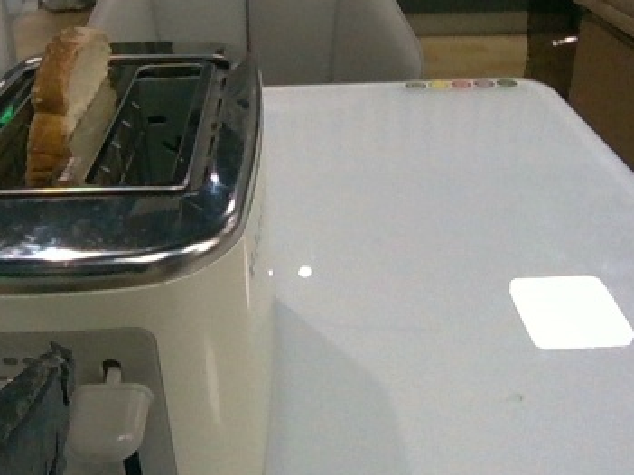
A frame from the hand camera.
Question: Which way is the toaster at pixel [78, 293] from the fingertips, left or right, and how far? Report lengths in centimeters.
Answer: Left 7.8cm

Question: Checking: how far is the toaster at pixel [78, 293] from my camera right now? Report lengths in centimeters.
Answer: 24.8cm

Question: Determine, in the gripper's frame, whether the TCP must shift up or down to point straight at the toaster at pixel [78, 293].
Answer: Down

